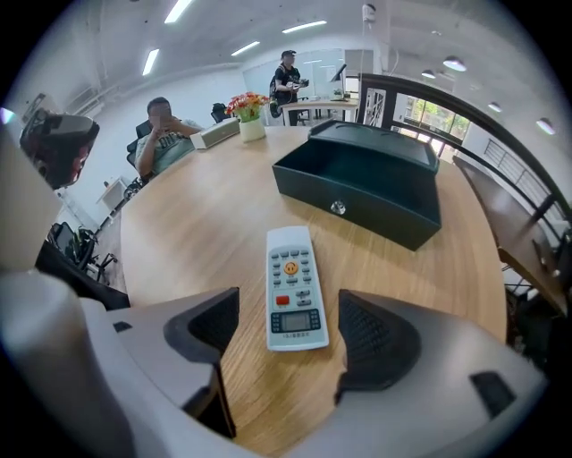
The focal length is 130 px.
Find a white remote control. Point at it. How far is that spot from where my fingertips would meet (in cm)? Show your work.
Where the fingertips would meet: at (278, 289), depth ≈ 10.7 cm
White remote control: at (292, 289), depth ≈ 12.6 cm
Ahead = object depth - fingertip depth = 12.6 - 10.7 = 1.9 cm
Right of the fingertips ≈ 1.3 cm
Down from the fingertips ≈ 1.0 cm
Straight-line distance = sqrt(ahead^2 + right^2 + down^2) = sqrt(1.9^2 + 1.3^2 + 1.0^2) = 2.5 cm
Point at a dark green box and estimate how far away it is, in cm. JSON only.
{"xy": [362, 183], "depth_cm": 23.2}
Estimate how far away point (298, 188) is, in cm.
20.0
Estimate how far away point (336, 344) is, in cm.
9.9
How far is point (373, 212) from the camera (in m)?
0.145
